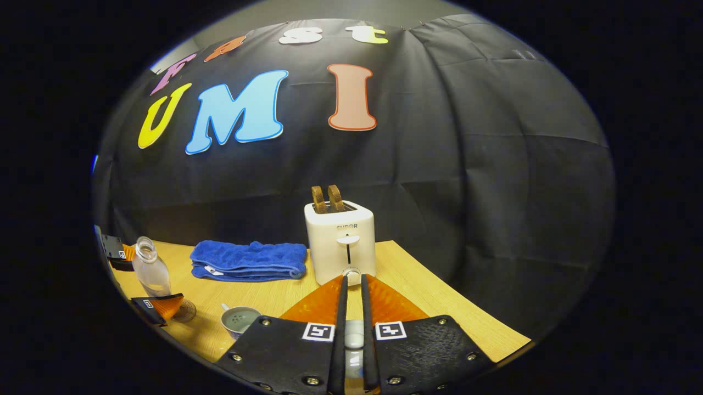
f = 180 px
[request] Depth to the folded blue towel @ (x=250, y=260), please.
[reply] 14 in
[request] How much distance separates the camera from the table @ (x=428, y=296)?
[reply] 10 in
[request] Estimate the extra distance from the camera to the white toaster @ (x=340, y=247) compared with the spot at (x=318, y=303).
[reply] 8 in
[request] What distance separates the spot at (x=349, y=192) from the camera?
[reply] 20 in
